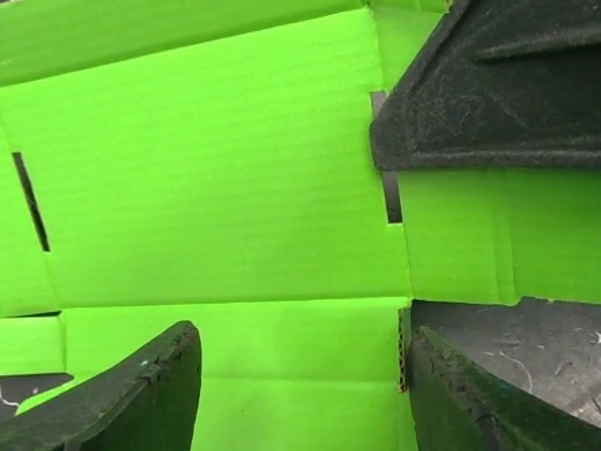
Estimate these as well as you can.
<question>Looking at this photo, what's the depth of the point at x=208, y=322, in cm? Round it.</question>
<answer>18</answer>
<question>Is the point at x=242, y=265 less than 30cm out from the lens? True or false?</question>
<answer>True</answer>
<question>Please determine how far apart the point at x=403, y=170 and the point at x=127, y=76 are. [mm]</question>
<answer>82</answer>
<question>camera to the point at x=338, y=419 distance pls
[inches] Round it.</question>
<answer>7</answer>
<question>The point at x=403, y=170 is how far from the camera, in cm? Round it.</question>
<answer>15</answer>
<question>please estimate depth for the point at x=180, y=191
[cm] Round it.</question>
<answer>17</answer>
